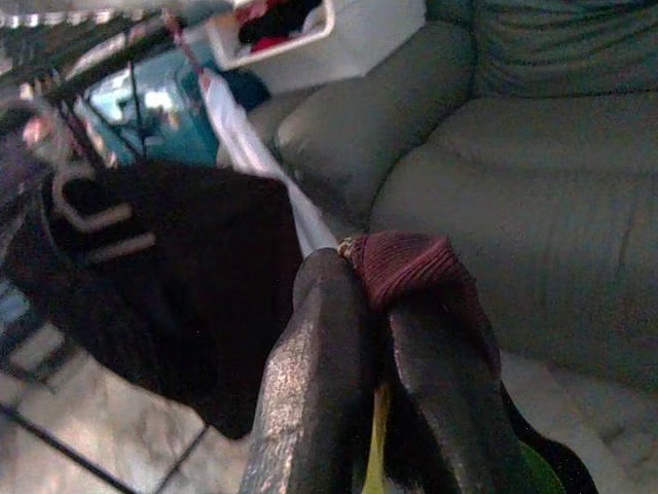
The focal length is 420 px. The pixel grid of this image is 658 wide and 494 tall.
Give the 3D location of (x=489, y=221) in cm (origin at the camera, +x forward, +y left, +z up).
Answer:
(63.3, -23.8, 3.9)

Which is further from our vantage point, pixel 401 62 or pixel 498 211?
pixel 401 62

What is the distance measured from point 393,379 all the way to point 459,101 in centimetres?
96.0

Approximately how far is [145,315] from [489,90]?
0.818 m

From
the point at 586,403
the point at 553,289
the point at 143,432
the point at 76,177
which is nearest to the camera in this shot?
the point at 76,177

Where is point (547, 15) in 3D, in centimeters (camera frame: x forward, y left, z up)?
(79.7, -41.2, 44.5)

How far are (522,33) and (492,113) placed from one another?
0.539 ft

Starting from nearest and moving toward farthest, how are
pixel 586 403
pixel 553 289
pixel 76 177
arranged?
pixel 76 177
pixel 553 289
pixel 586 403

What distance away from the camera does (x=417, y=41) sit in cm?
88.7

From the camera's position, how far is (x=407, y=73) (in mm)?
836

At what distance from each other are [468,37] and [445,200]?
0.464 m

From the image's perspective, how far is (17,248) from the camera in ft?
1.373

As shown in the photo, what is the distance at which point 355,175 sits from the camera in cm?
72.9

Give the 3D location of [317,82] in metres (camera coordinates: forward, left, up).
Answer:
(0.862, 0.033, 0.340)

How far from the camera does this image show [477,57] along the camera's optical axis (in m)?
0.909

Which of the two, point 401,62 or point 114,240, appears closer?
point 114,240

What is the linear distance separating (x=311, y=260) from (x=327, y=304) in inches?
0.75

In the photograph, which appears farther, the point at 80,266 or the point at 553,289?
the point at 553,289

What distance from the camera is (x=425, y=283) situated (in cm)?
6.7

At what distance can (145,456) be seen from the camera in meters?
1.013

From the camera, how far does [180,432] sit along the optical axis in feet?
3.387

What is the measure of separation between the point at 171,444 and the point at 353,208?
745mm

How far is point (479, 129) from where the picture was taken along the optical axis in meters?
0.818
